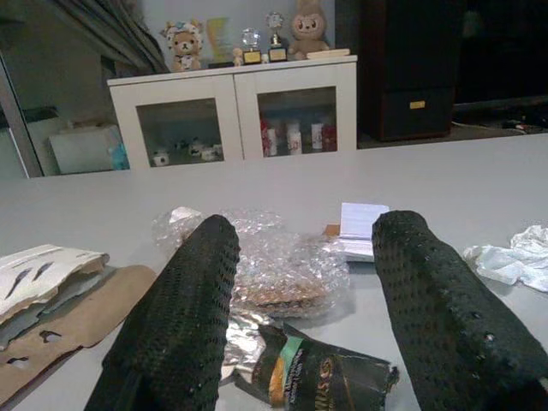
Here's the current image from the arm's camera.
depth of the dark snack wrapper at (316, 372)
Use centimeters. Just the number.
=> 17.0
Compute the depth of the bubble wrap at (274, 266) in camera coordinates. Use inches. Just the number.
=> 9.6
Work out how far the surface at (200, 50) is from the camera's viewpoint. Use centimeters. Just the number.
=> 118.1
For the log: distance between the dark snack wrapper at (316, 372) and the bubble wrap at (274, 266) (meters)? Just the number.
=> 0.086
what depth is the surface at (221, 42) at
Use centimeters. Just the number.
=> 119.5
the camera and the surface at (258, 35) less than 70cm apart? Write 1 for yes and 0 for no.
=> 0
